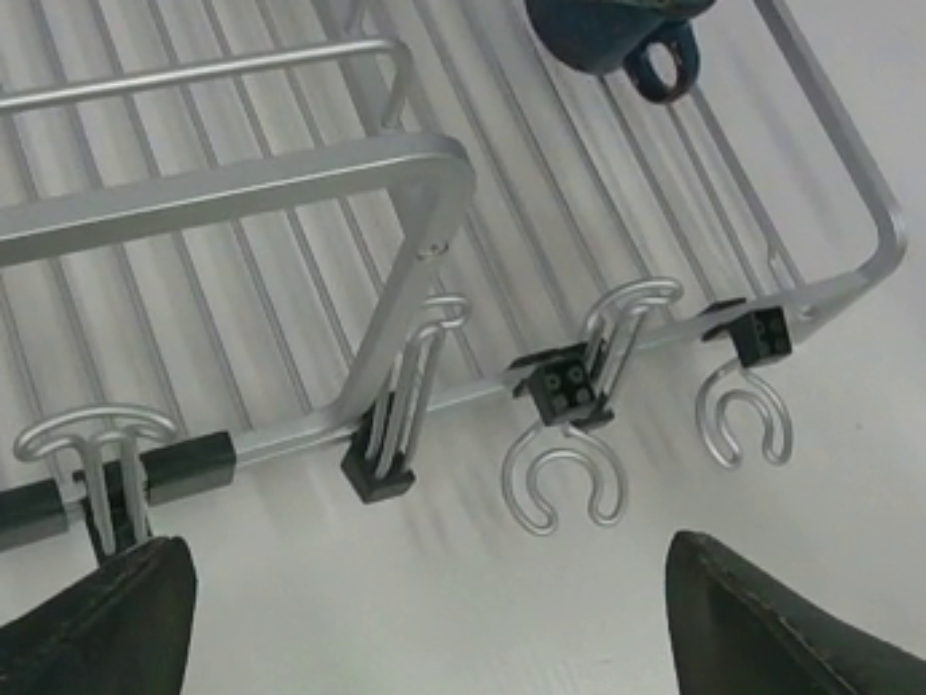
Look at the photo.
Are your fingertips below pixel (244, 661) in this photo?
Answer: No.
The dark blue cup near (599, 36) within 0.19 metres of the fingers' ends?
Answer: No.
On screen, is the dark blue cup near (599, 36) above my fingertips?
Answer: Yes.
